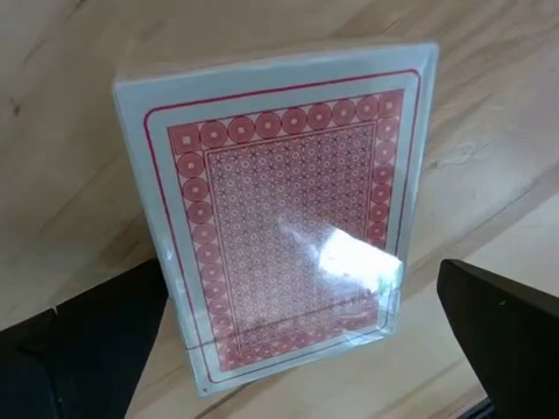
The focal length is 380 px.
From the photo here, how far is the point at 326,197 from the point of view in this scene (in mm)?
97

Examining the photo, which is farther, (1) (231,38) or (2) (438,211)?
(2) (438,211)

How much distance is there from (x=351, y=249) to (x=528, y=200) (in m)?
0.069

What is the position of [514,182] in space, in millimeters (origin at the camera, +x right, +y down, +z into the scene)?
(75, -9, 121)

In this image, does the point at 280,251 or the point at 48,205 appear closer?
the point at 48,205

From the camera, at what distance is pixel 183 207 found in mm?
87

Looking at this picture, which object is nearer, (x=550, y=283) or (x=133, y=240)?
(x=133, y=240)

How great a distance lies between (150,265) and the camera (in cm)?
9.5

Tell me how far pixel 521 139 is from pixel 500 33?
3.5 cm

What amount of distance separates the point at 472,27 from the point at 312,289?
0.078 m

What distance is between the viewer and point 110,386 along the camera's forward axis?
0.076 metres

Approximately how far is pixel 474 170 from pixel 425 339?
0.241ft

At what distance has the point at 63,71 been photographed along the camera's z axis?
0.227ft

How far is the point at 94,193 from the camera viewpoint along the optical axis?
82 mm

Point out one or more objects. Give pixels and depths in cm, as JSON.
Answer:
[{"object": "cased card", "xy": [281, 210], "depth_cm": 9.5}]

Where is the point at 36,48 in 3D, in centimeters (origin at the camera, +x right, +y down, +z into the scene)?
(-4.4, -2.9, 6.6)

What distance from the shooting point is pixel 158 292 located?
0.321ft

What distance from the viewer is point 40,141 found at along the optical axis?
7.4 centimetres
